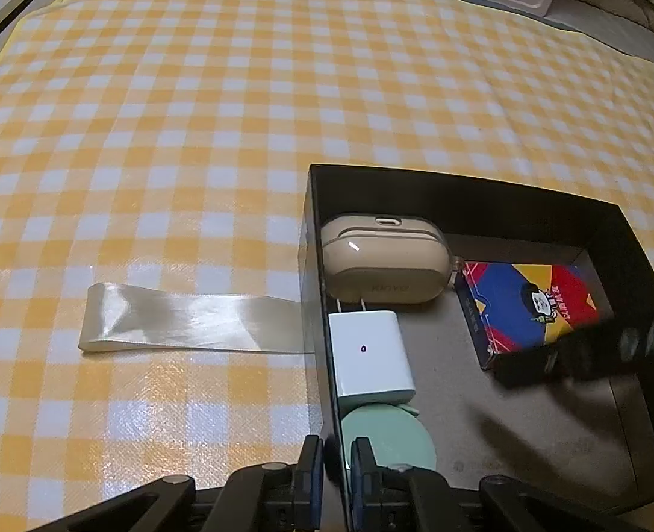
distance the beige case seen at (385, 260) and the point at (568, 73)
Use centimetres. No need to be exact.
45
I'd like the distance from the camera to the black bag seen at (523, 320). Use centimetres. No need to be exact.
No black bag in this image.
